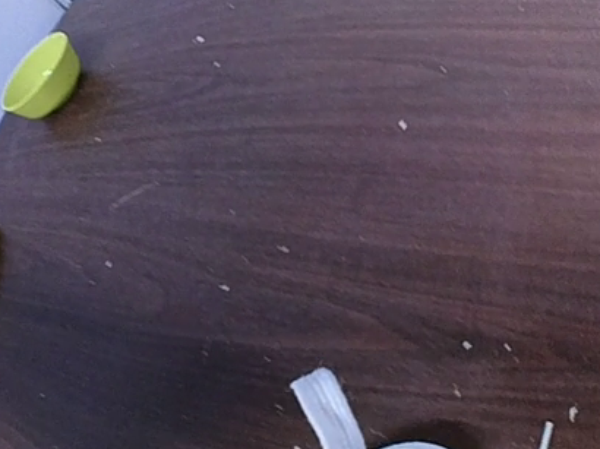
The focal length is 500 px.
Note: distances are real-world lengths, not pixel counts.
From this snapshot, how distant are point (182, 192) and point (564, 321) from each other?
0.930ft

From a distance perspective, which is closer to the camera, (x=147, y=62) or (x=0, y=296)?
(x=0, y=296)

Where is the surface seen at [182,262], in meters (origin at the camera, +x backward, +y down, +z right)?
(-0.350, 0.027, -0.085)

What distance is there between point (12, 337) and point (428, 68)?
16.76 inches

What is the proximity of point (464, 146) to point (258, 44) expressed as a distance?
0.219 meters

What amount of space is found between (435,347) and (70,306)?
29.6 centimetres

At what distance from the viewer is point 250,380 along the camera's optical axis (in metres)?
0.287

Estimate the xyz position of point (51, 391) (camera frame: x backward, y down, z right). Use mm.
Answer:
(-355, 133, -204)

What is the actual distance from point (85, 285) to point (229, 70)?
0.221m

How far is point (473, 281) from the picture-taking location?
257mm

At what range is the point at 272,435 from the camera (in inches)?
10.49

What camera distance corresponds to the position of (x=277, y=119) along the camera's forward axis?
1.217 ft

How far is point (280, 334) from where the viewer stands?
0.293m

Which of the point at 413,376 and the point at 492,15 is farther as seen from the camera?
the point at 492,15

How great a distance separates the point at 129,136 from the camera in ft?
1.460

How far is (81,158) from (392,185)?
0.327 m

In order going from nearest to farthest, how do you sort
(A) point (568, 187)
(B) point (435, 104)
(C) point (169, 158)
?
1. (A) point (568, 187)
2. (B) point (435, 104)
3. (C) point (169, 158)

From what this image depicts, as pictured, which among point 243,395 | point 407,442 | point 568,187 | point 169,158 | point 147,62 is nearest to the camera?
point 407,442

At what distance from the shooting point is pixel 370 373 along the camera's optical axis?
259mm

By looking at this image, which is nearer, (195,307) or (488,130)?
(488,130)

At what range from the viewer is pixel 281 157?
352 mm

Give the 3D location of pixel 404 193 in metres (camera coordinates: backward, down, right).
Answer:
(-0.298, -0.019, 0.064)

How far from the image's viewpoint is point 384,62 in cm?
35.2
